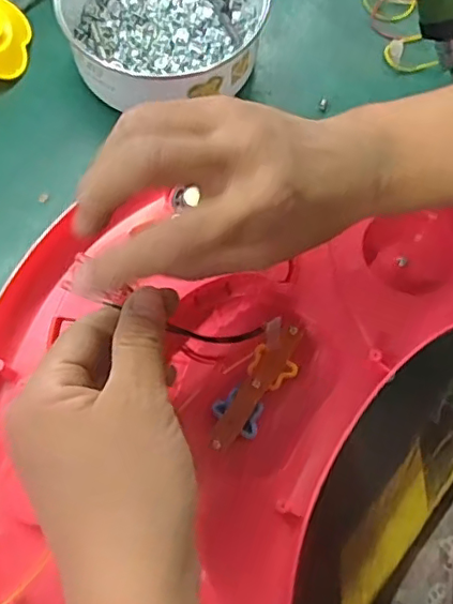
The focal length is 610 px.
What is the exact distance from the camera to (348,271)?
35.4 centimetres

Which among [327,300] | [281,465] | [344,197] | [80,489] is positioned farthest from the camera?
[327,300]

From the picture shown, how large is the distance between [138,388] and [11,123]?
0.883 feet

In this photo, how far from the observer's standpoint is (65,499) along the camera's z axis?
0.677 ft

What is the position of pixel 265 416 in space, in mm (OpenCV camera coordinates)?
(21, 61, 332)

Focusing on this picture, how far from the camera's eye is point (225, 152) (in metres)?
0.241

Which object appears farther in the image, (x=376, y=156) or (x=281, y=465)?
(x=281, y=465)

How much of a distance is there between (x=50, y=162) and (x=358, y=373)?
0.245 meters

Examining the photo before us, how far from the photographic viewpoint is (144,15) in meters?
0.444

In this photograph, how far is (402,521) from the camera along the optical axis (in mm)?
339

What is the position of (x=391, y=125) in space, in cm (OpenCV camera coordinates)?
(8.0, -8.5, 29.1)

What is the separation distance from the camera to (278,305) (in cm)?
34.5

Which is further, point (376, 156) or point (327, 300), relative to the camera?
point (327, 300)

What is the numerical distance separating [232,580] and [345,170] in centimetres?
19.8

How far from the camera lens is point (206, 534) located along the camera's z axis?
30.3 centimetres

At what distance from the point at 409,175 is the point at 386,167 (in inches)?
0.51

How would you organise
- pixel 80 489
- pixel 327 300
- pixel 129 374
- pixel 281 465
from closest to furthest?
pixel 80 489, pixel 129 374, pixel 281 465, pixel 327 300

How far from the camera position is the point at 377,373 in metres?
0.320

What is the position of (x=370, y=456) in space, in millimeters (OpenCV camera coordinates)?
(81, 87, 351)

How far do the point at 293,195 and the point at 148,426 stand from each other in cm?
10.9

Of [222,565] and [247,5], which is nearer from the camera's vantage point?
[222,565]

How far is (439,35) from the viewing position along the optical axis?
0.396 meters

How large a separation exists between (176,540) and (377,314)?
18.7cm
